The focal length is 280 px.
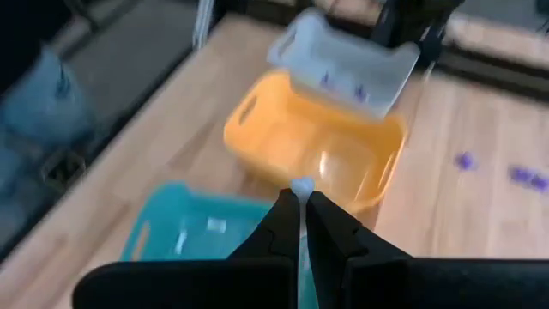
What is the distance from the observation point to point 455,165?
15.85 inches

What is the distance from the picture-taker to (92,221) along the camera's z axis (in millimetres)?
368

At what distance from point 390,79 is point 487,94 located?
0.569 feet

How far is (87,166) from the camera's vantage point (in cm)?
40.2

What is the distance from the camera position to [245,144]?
1.276 feet

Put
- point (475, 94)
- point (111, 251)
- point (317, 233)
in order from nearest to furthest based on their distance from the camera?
point (317, 233), point (111, 251), point (475, 94)

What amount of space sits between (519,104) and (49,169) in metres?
0.712

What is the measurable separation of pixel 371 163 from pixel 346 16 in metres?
0.338

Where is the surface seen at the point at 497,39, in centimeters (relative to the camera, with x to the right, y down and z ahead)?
(42.1, -22.1, 53.1)

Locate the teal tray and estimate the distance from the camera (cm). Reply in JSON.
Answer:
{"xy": [190, 236], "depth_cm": 35.4}

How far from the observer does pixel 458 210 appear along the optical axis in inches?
14.51

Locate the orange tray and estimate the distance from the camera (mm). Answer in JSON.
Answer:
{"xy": [317, 154], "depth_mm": 411}

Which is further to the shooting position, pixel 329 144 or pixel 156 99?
pixel 156 99

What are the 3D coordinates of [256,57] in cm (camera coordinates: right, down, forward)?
(-4.3, -18.4, 52.4)

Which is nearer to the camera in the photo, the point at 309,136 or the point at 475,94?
the point at 309,136

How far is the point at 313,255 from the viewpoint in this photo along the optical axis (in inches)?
3.41

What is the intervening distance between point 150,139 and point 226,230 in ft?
0.641

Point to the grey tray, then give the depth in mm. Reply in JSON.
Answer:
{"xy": [344, 63], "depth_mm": 492}

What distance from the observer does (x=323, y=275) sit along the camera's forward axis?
0.076 meters

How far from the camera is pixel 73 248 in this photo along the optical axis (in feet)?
1.150
